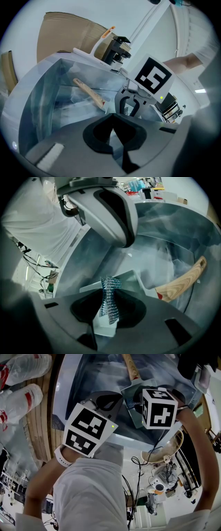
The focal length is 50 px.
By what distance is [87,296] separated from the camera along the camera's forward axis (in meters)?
0.061

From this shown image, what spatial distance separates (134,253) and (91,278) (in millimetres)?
190

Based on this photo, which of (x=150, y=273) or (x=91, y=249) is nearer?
(x=150, y=273)

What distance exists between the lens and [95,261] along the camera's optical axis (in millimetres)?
195

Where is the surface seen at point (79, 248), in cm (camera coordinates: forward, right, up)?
(13.8, -9.0, 4.6)

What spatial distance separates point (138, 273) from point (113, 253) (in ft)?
0.387

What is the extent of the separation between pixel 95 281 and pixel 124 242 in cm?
18.6

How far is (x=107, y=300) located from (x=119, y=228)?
0.397 ft

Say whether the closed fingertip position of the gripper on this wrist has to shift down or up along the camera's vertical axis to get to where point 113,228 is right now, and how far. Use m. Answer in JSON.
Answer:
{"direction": "up", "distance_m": 0.090}

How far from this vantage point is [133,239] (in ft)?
0.185

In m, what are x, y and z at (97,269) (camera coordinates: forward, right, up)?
(0.213, -0.052, -0.024)

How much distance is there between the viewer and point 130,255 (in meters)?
0.171

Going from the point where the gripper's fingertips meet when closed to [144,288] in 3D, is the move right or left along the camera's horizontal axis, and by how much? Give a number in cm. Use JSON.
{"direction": "right", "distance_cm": 8.0}

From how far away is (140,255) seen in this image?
155mm

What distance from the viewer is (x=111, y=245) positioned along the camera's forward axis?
8.92 inches

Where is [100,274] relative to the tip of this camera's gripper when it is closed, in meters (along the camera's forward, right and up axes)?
(0.091, -0.028, 0.012)

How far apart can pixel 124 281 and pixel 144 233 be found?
193mm

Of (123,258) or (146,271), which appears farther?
(123,258)

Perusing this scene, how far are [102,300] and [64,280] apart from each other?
137 millimetres

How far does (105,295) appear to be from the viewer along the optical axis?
0.096m

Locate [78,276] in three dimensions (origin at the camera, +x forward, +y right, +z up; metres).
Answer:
(0.164, -0.108, -0.044)

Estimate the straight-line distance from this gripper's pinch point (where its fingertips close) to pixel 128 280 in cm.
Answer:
7.0

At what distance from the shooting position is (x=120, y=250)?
0.198 meters

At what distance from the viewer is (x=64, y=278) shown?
5.10 inches
